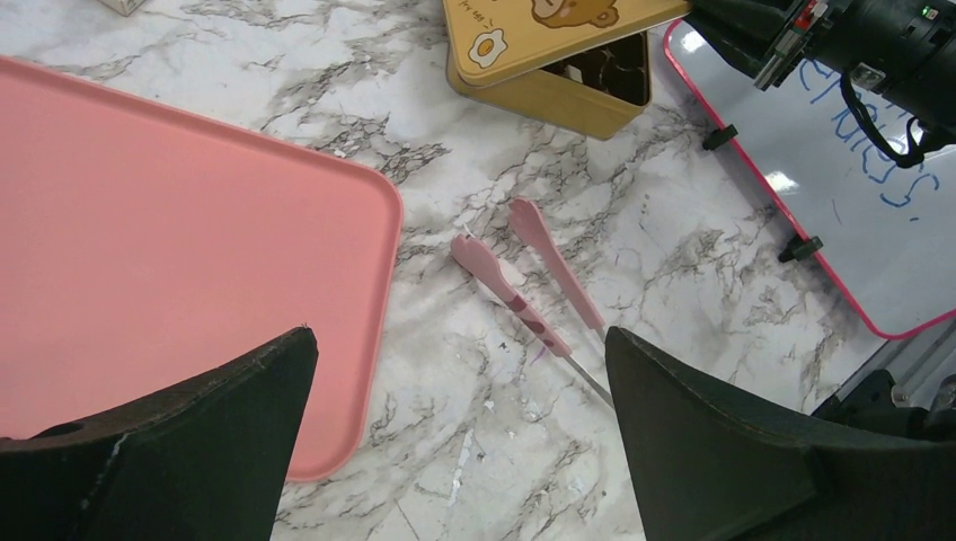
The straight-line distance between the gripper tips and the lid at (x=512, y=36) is 289 mm.
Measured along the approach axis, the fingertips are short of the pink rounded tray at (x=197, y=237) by 144 mm.
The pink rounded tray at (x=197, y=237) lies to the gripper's left.
